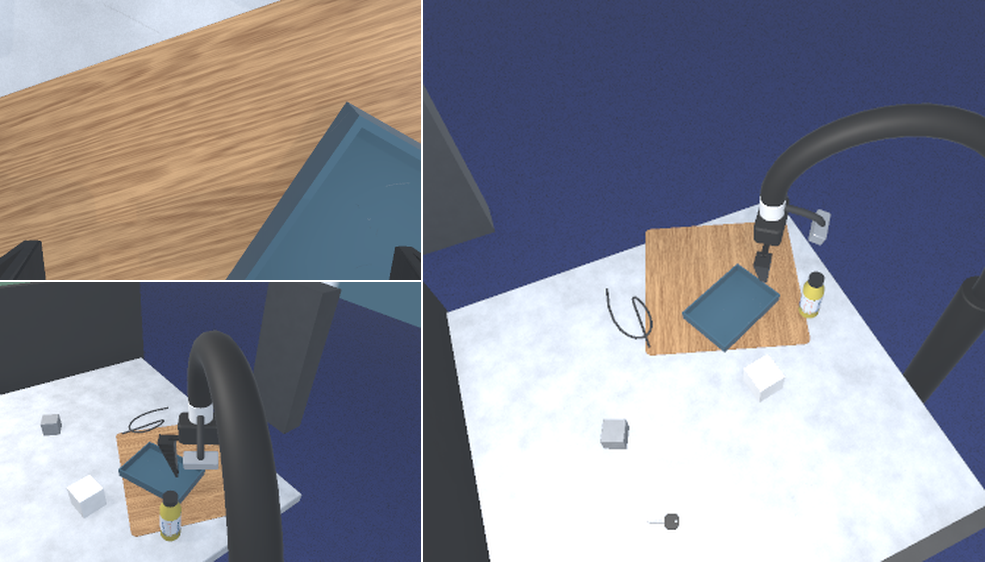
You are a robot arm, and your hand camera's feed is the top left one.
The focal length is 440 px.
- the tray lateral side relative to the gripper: right
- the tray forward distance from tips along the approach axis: 6.1 cm
